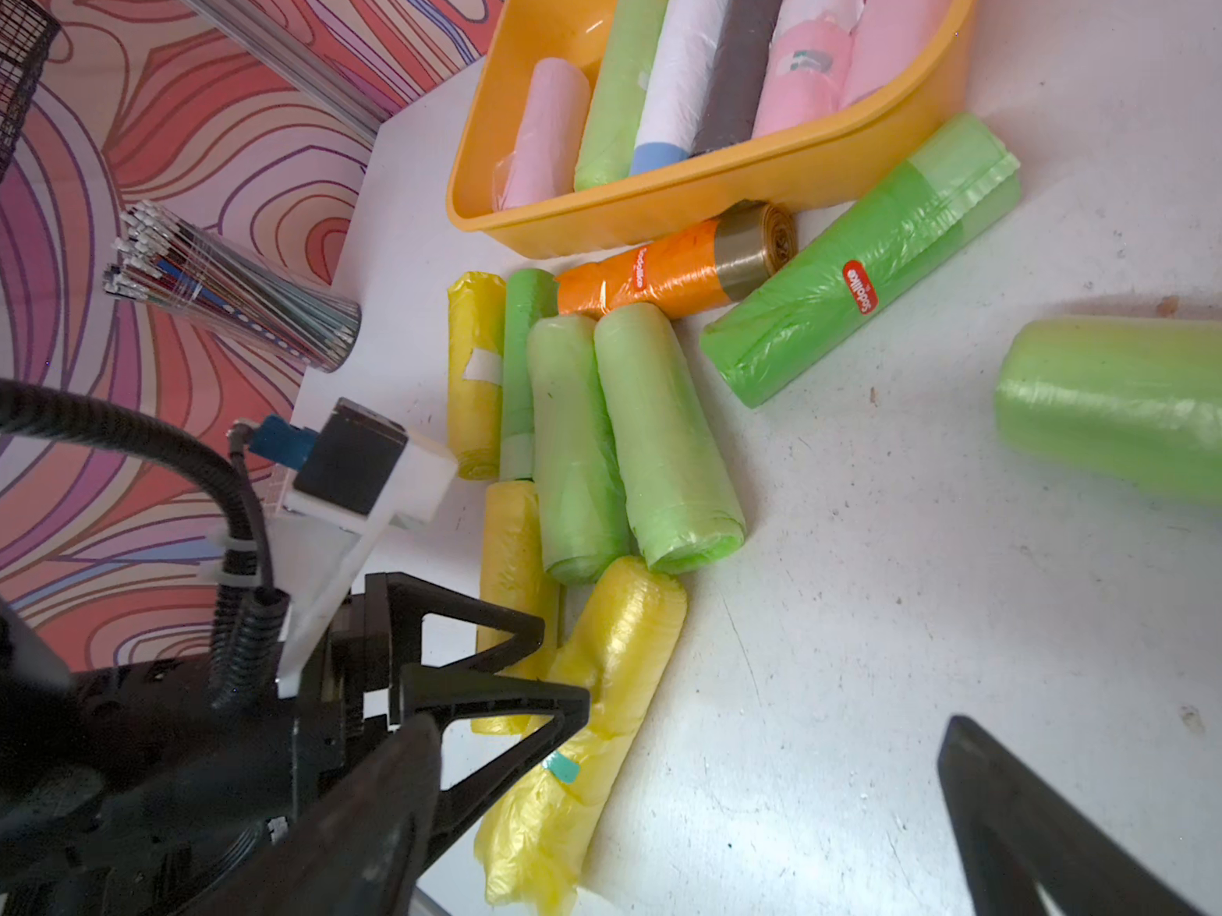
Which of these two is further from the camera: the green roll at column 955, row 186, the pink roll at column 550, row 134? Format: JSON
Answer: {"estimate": "pink roll"}
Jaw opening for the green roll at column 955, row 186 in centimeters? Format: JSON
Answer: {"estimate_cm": 4.3}
